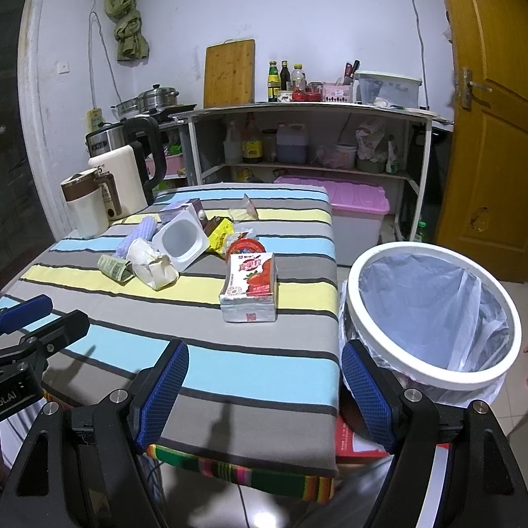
How wide do my fingers need to spread to hold the red strawberry milk carton?
Options: 0.03 m | 0.05 m
=> 0.05 m
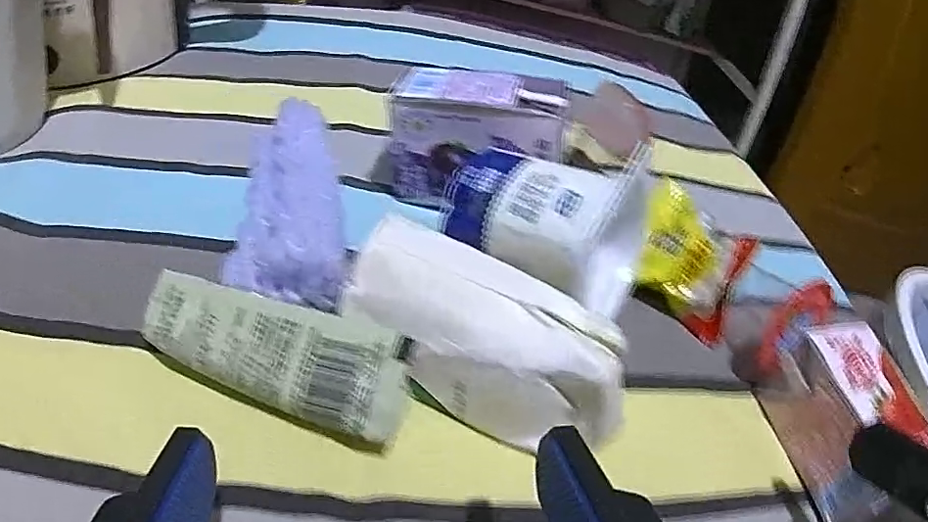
How wide do my fingers need to spread to hold the pale green tissue packet? A rough figure will do.
=> 0.03 m
